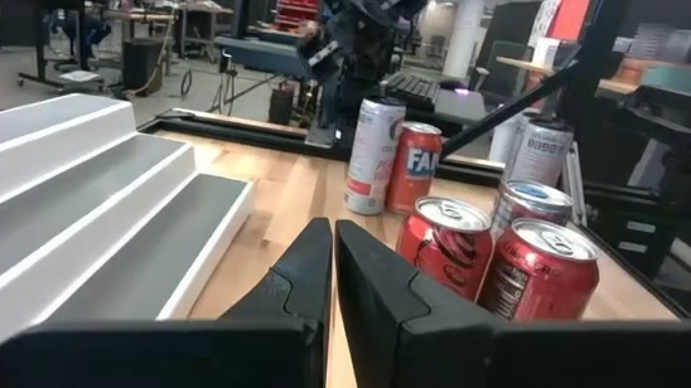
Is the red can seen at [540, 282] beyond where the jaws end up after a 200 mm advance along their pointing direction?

no

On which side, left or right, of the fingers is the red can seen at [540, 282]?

right

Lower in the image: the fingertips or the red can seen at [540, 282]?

the red can seen at [540, 282]

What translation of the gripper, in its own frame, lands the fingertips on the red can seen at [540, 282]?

right: 147 mm, down: 105 mm, forward: 124 mm

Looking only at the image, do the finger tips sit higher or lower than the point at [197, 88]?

lower

